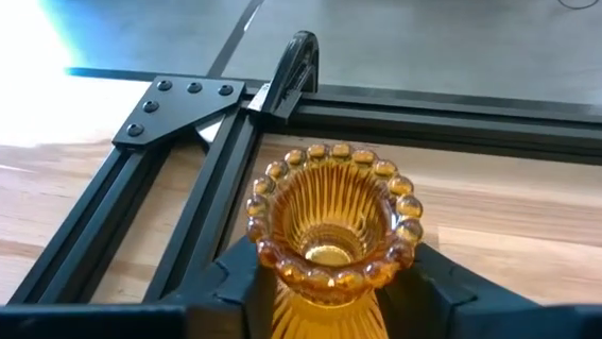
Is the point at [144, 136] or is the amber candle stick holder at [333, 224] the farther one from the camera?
The point at [144, 136]
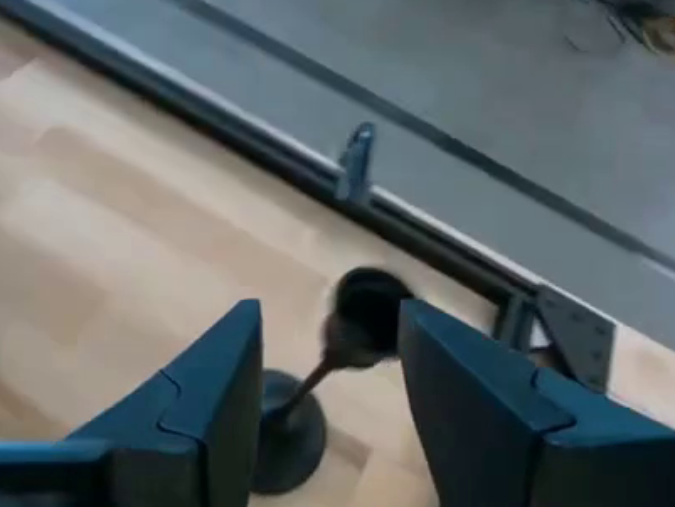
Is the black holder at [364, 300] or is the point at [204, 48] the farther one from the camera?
The point at [204, 48]
